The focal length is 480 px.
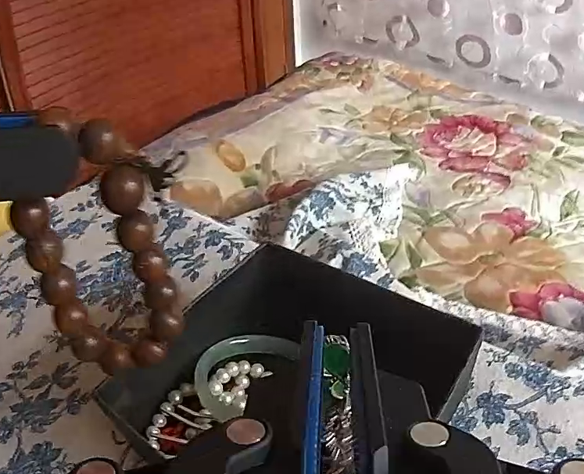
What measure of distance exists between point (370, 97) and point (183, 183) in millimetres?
616

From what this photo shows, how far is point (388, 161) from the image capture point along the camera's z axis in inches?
38.81

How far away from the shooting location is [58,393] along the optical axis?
0.260m

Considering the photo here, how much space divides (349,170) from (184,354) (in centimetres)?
78.0

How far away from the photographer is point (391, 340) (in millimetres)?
234

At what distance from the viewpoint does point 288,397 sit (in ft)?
0.301

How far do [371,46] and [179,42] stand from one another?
49.37 inches

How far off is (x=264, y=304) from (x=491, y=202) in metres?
0.696

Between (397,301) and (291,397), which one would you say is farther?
(397,301)

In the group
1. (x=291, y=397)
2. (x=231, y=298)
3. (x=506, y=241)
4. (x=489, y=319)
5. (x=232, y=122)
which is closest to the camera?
(x=291, y=397)

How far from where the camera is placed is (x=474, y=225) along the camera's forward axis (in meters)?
0.789

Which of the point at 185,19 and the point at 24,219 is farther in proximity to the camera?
the point at 185,19

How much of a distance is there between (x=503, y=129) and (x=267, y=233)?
0.689 m

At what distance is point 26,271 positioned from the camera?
0.355 metres

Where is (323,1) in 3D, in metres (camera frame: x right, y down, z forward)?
(0.132, -1.125, 2.103)

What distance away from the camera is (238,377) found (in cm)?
24.0

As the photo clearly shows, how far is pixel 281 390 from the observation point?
0.094m

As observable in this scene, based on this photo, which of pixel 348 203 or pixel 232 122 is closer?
pixel 348 203

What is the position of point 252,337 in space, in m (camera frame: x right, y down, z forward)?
(-0.022, 0.056, 0.262)

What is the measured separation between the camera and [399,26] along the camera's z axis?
1.967 m

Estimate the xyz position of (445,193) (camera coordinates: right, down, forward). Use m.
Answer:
(0.292, -0.083, 0.887)

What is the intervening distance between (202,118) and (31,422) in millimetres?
968

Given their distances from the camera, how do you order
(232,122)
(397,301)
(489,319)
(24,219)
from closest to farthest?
(24,219)
(397,301)
(489,319)
(232,122)
